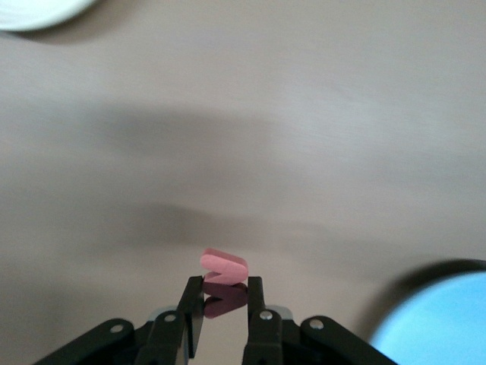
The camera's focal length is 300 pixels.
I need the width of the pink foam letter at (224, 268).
1.5 centimetres
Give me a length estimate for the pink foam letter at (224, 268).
2.3 centimetres
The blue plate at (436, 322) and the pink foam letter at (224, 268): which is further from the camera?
the blue plate
